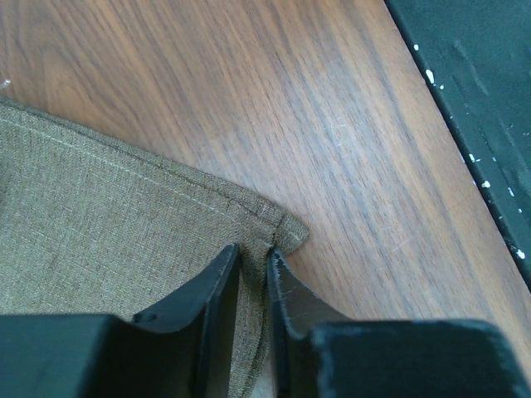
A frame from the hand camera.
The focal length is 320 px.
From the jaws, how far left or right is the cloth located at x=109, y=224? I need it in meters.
Left 0.086 meters.
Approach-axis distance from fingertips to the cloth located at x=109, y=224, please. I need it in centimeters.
Roughly 3.6 centimeters.
